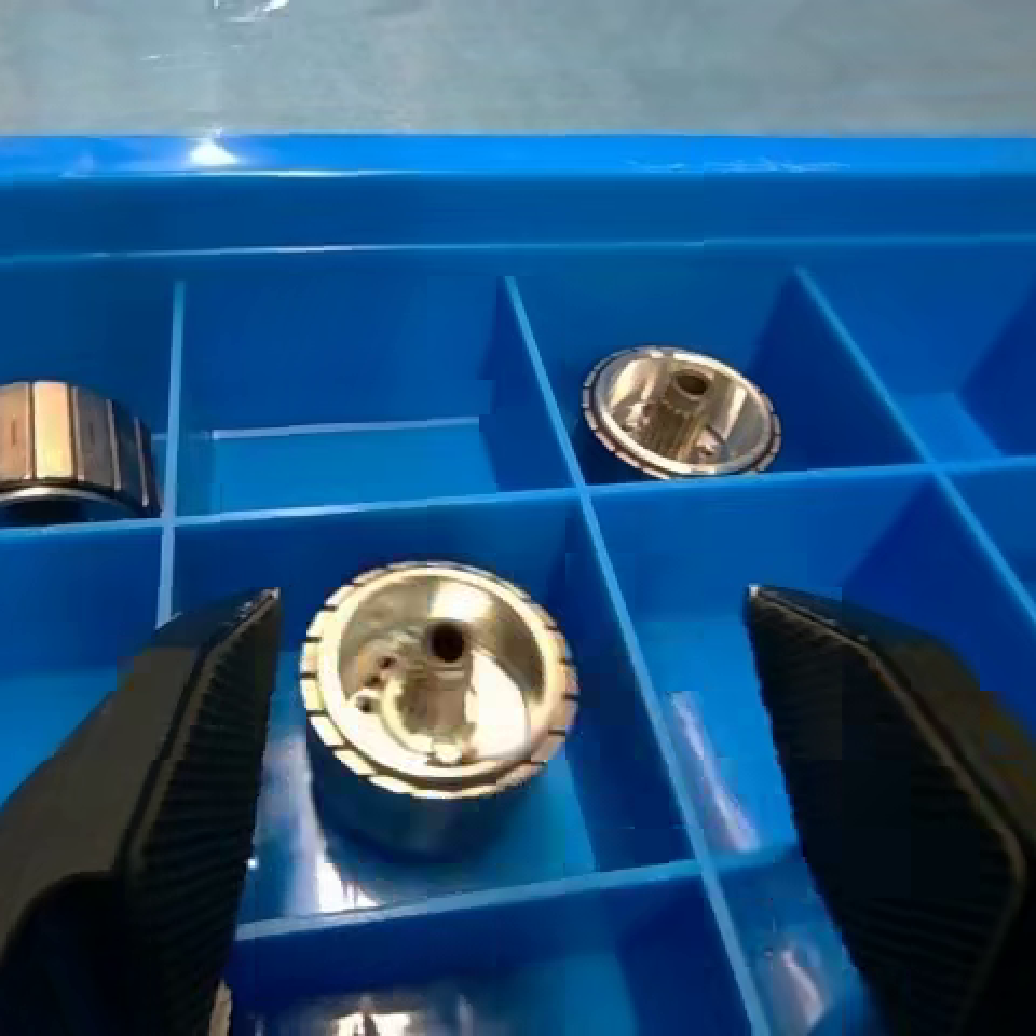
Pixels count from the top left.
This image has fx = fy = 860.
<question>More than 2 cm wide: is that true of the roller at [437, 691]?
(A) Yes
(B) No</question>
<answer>(A)</answer>
